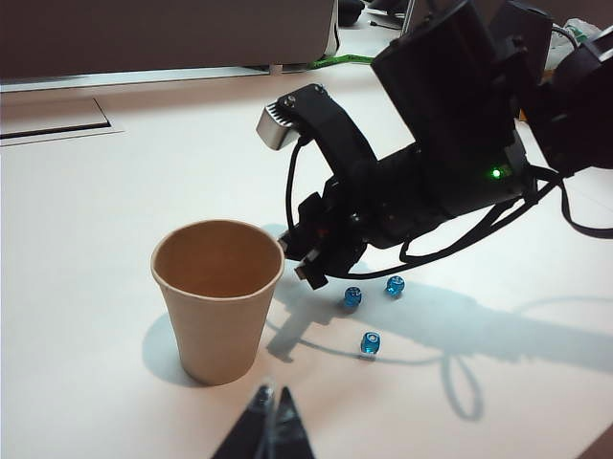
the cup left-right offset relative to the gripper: left: 6 centimeters
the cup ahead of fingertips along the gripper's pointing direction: 19 centimeters
